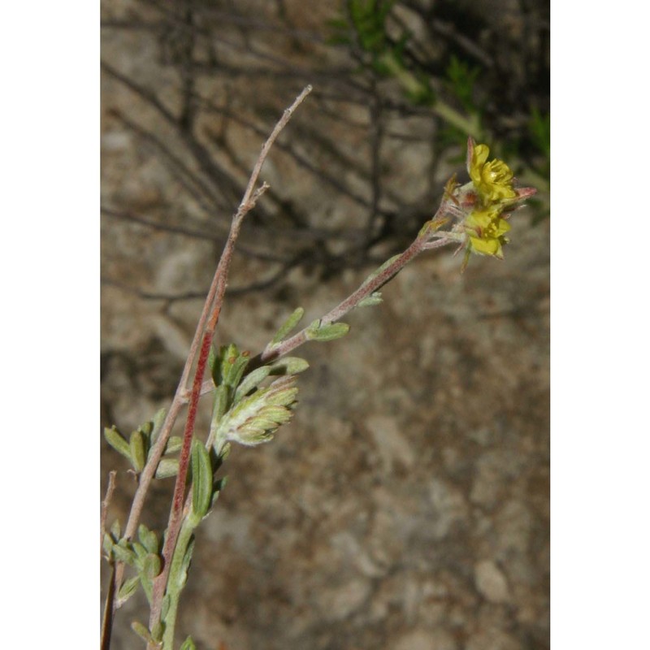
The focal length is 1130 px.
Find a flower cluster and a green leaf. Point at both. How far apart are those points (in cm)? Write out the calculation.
Flower cluster: at (483, 203), depth ≈ 17.9 cm
Green leaf: at (201, 479), depth ≈ 17.7 cm
Gap in the image plane ≈ 6.2 cm
Depth gap = 17.9 − 17.7 = 0.2 cm
Distance = √(gap in the image plane² + depth gap²) = √(6.2² + 0.2²) = 6.2 cm
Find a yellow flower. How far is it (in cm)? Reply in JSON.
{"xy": [490, 176], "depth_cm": 18.3}
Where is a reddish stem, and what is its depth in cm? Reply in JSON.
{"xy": [181, 475], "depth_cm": 17.1}
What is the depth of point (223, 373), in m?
0.184
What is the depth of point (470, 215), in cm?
17.9
